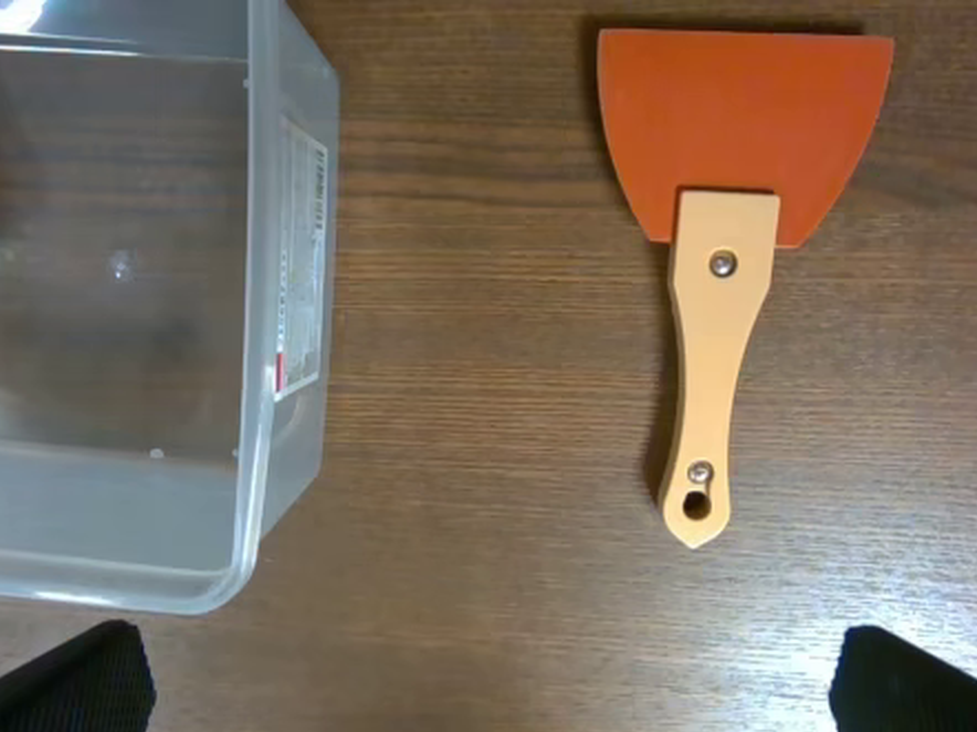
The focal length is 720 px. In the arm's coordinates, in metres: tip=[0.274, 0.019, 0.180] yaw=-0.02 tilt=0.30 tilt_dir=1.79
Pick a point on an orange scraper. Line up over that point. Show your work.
Orange scraper: pixel (739, 111)
Spot straight below the gripper: (523, 419)
Gap right in the picture ~ 0.074 m
Gap up in the picture ~ 0.111 m
Picture right, in the arm's axes = (cos(yaw), sin(yaw)) = (cos(-0.02), sin(-0.02)) = (1.000, -0.020)
Picture up, in the arm's axes = (-sin(yaw), cos(yaw)) = (0.020, 1.000)
Move = gap right * picture right + gap up * picture up = 0.074 * (1.000, -0.020) + 0.111 * (0.020, 1.000) = (0.076, 0.110) m
New position = tip + move = (0.274, 0.019) + (0.076, 0.110) = (0.350, 0.129) m
Distance to move = sqrt(0.076**2 + 0.110**2) = 0.134 m
Lined up before the move (within 0.02 m)? 0.134 >= 0.02, so no
